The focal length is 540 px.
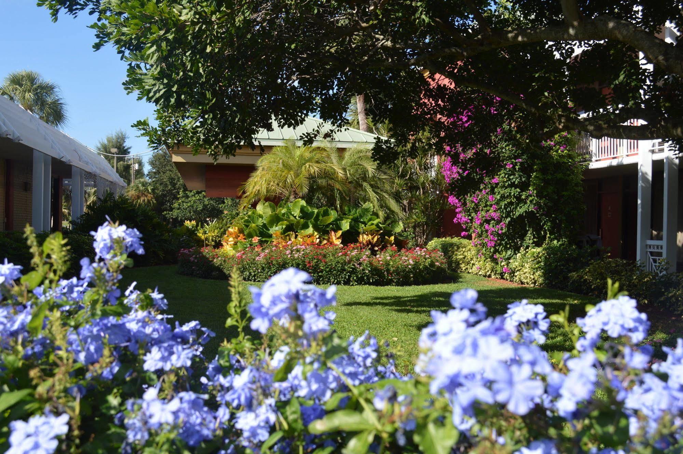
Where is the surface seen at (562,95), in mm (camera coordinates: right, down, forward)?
(3108, -1855, 7555)

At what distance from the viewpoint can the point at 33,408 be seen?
4.50ft

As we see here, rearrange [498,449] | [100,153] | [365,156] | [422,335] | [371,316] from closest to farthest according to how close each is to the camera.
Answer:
1. [498,449]
2. [422,335]
3. [371,316]
4. [365,156]
5. [100,153]

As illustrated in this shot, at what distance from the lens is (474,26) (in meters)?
7.81

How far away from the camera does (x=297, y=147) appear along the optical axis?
15.2 meters

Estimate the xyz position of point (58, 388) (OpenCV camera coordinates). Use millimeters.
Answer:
(-690, 394, 1311)

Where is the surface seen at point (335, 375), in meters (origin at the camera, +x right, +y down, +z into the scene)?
(-0.02, 0.39, 1.42)

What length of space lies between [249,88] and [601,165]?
32.7ft

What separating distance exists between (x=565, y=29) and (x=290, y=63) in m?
3.45

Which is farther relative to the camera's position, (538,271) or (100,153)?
(100,153)

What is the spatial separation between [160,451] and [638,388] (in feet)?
3.81

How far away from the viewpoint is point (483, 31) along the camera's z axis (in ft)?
20.8

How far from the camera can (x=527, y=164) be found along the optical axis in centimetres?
1202

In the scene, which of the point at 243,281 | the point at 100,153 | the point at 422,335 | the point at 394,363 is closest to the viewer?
the point at 422,335

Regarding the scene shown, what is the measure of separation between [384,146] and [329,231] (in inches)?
187

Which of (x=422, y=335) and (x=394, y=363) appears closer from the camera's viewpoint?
(x=422, y=335)

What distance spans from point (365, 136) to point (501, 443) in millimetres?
17683

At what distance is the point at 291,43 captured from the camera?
6.58 meters

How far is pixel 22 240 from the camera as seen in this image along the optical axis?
9.04m

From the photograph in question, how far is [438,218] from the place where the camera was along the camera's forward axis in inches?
727

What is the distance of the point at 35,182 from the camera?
11.0m

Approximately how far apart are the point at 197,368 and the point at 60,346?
0.55 metres

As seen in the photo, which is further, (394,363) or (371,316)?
(371,316)
